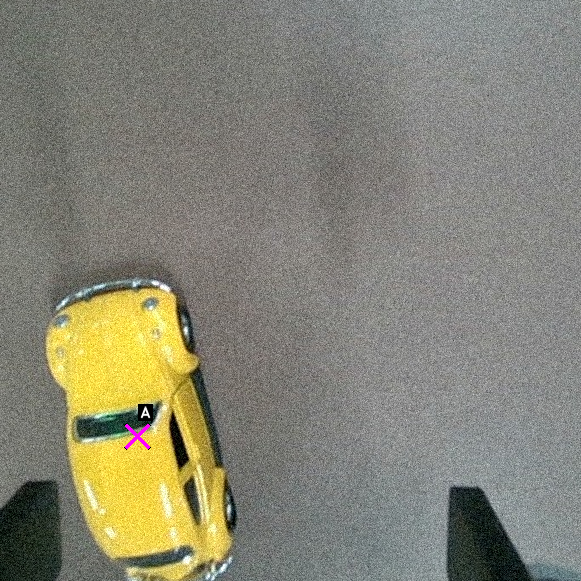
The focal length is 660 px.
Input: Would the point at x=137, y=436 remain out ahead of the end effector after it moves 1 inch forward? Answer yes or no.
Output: yes
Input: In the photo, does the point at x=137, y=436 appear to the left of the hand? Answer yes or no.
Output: yes
